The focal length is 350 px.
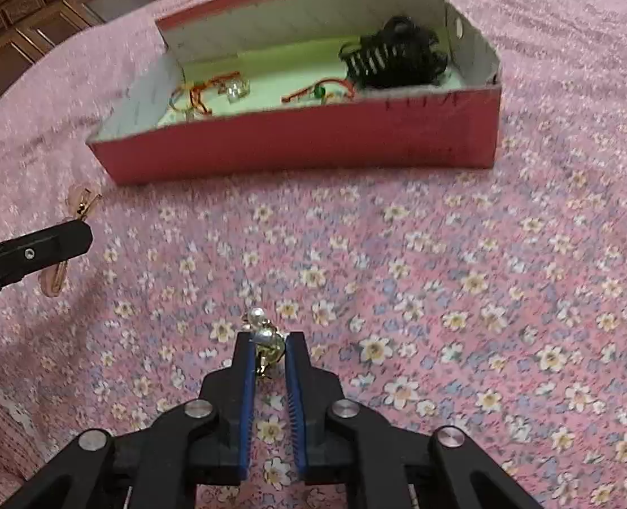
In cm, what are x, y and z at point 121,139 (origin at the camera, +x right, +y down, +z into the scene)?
(-12.5, -7.8, 19.6)

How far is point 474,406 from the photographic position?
0.10 metres

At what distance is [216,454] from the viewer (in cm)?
6.5

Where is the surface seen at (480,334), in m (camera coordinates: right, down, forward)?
(0.063, 0.029, 0.117)

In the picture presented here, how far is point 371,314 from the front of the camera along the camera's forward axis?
0.13 metres

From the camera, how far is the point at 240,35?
10.93 inches

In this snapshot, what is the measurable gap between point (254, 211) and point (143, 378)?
105 millimetres

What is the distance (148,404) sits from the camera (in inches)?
5.26

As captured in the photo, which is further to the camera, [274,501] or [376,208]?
[376,208]

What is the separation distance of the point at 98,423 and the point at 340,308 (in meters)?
0.13

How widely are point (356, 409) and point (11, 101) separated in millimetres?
859

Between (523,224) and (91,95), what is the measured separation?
0.61m

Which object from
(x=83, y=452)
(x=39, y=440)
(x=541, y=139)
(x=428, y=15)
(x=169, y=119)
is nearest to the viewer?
(x=83, y=452)

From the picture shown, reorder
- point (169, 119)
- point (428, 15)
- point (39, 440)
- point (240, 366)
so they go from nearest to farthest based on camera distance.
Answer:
point (240, 366) < point (39, 440) < point (428, 15) < point (169, 119)

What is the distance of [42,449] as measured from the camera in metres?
0.12

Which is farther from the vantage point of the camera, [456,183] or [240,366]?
[456,183]

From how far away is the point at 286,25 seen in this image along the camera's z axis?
265 mm

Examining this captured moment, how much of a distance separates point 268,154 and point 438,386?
5.95 inches

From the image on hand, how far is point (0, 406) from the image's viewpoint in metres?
0.14

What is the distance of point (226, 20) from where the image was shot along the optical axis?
262 mm

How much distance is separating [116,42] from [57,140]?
1.286ft

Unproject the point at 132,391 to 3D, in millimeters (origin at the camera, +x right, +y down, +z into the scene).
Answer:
(-85, 67, 140)
